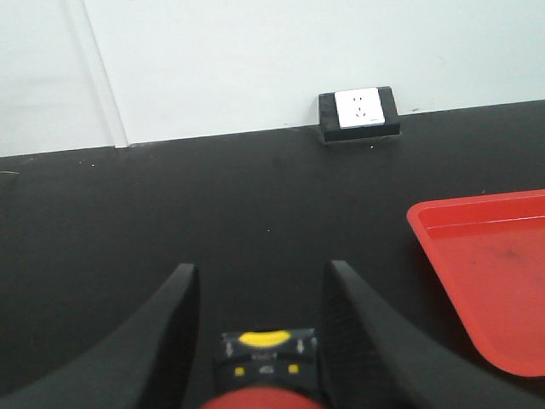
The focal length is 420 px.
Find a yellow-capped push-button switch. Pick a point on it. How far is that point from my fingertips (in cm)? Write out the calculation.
Where the fingertips would meet: at (264, 291), depth ~ 12.0 cm
Yellow-capped push-button switch: at (258, 340), depth ~ 10.0 cm
Ahead = object depth - fingertip depth = 10.0 - 12.0 = -2.0 cm
Right of the fingertips ~ -0.2 cm
Down from the fingertips ~ 0.6 cm
Distance = sqrt(ahead**2 + right**2 + down**2) = sqrt((-2.0)**2 + (-0.2)**2 + 0.6**2) = 2.1 cm
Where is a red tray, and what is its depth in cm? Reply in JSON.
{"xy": [483, 242], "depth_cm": 54.1}
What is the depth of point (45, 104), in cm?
87.7
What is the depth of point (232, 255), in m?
0.58
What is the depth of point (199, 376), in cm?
43.0
